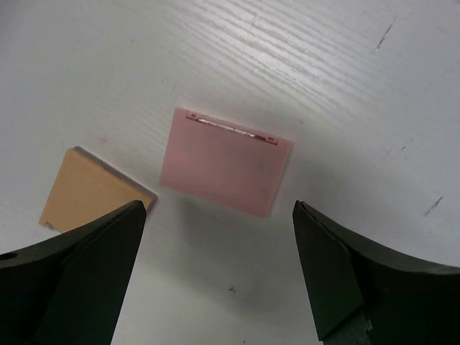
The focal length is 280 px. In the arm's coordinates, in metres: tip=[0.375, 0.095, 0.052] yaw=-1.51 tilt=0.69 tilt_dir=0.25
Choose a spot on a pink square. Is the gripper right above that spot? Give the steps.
Pink square: pixel (225, 161)
Spot straight below the gripper: (228, 192)
Error right in the picture: about -0.002 m
Error up in the picture: about 0.020 m
Picture right, in the arm's axes = (cos(yaw), sin(yaw)) = (cos(-1.51), sin(-1.51)) = (0.061, -0.998)
Picture up, in the arm's axes = (-sin(yaw), cos(yaw)) = (0.998, 0.061)
Move = error right * picture right + error up * picture up = -0.002 * (0.061, -0.998) + 0.020 * (0.998, 0.061) = (0.020, 0.003) m
New position = tip + move = (0.375, 0.095) + (0.020, 0.003) = (0.395, 0.098) m
Length of the move = sqrt(0.020^2 + 0.003^2) = 0.02022 m
Lined up (within 0.02 m)? 0.02022 >= 0.02, so no
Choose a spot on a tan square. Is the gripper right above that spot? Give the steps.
Tan square: pixel (90, 190)
Spot straight below the gripper: (228, 192)
Error right in the picture: about -0.095 m
Error up in the picture: about -0.003 m
Picture right, in the arm's axes = (cos(yaw), sin(yaw)) = (cos(-1.51), sin(-1.51)) = (0.061, -0.998)
Picture up, in the arm's axes = (-sin(yaw), cos(yaw)) = (0.998, 0.061)
Move = error right * picture right + error up * picture up = -0.095 * (0.061, -0.998) + (-0.003) * (0.998, 0.061) = (-0.009, 0.095) m
New position = tip + move = (0.375, 0.095) + (-0.009, 0.095) = (0.366, 0.190) m
Length of the move = sqrt((-0.009)^2 + 0.095^2) = 0.095 m
Lined up (within 0.02 m)? 0.095 >= 0.02, so no
